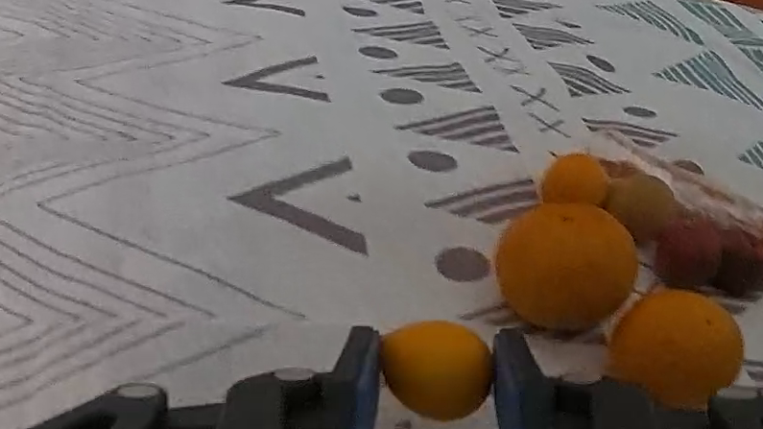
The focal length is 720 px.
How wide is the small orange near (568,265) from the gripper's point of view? approximately 4.3 cm
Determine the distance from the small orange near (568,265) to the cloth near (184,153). approximately 13.8 cm
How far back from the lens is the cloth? approximately 24.3 cm
